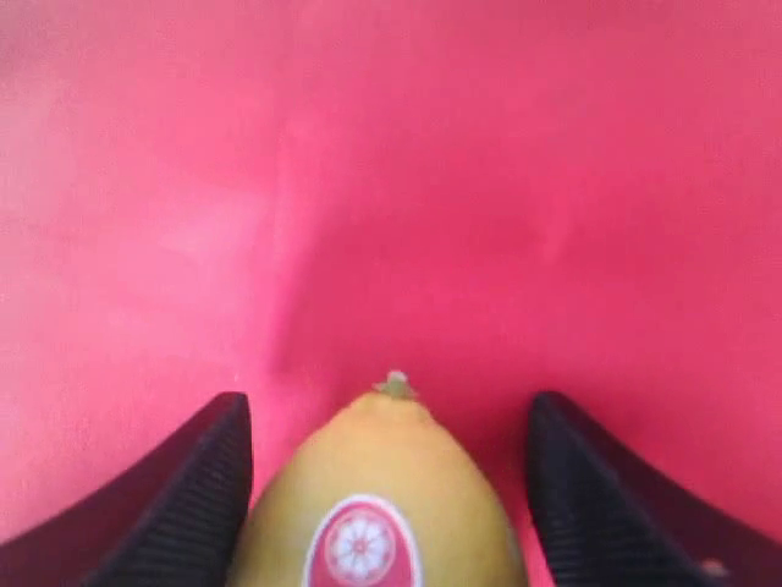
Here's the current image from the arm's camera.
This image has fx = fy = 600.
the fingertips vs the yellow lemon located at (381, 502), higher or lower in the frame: Higher.
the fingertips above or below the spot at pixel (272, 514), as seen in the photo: Above.
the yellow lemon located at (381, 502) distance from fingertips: 27 mm.
